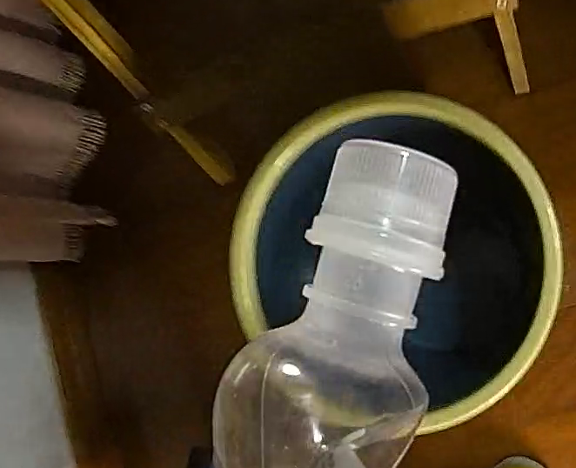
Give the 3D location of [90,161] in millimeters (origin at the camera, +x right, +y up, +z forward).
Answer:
(-308, 122, 800)

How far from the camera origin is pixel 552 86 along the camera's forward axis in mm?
530

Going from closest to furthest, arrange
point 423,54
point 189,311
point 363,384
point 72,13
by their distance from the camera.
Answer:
point 363,384
point 72,13
point 423,54
point 189,311

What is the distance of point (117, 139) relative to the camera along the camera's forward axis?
0.79 m

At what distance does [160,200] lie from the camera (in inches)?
29.45

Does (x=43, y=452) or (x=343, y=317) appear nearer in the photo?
(x=343, y=317)

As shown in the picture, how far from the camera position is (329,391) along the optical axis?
0.313 ft

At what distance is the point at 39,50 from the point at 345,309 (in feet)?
2.68

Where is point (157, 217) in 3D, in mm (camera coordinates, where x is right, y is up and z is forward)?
(-186, 27, 750)

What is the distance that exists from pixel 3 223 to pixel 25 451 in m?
0.32

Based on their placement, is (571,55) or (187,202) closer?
(571,55)

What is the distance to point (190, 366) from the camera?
71.3cm

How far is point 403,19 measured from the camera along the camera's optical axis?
464 millimetres

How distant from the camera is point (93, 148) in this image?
0.79 metres

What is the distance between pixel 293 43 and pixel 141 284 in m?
0.42

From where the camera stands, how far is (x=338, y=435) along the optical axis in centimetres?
9.1

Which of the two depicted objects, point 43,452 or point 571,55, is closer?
point 571,55

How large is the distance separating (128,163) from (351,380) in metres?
0.74

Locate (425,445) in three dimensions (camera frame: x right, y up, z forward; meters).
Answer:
(0.157, -0.235, 0.555)

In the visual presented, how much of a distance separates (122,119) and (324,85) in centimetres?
33.1

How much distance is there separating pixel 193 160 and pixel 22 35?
35.3 cm

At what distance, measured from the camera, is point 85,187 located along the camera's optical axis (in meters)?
0.81

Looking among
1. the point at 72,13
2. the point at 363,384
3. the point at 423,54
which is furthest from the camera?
the point at 423,54
